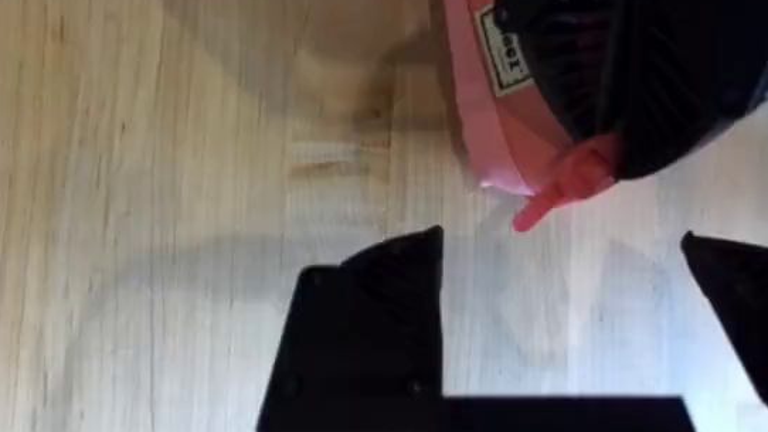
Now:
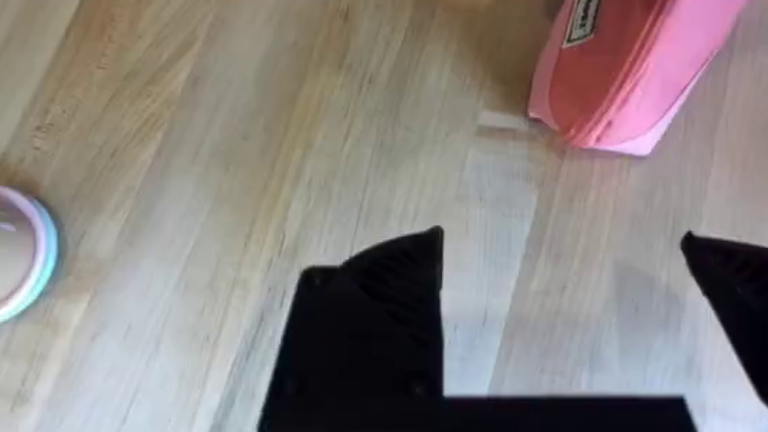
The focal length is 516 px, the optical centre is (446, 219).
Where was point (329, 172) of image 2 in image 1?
[91, 271]
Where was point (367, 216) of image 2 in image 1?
[163, 320]
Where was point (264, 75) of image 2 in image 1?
out of view
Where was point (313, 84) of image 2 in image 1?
[34, 147]
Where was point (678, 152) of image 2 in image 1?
hidden
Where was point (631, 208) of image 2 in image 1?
[493, 237]
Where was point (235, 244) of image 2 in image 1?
out of view
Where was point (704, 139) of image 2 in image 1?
hidden
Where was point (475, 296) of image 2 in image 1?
hidden
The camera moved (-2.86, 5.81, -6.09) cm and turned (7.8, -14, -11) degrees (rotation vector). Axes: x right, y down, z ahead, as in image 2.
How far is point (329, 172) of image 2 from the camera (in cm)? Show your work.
Same point in image 1: (91, 271)
Lens distortion: small
Without the rotation = (91, 271) rotated by (-7.8, 14, 11) degrees = (240, 282)
Disparity in y = 282 - 172 = 110 px
Pixels from centre = 282 - 219 = 63 px
Depth = (focal length × move down - pixels from centre × move ahead) / disparity = (516 × 5.81 - 63 × (-6.09)) / 110 = (2997.96 - (-383.67)) / 110 = 3381.63 / 110 = 30.7 cm
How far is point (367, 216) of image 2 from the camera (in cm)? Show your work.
Same point in image 1: (163, 320)
Lens distortion: small
Without the rotation = (163, 320) rotated by (-7.8, 14, 11) degrees = (285, 340)
Disparity in y = 340 - 216 = 124 px
Pixels from centre = 340 - 219 = 121 px
Depth = (focal length × move down - pixels from centre × move ahead) / disparity = (516 × 5.81 - 121 × (-6.09)) / 124 = (2997.96 - (-736.89)) / 124 = 3734.85 / 124 = 30.1 cm
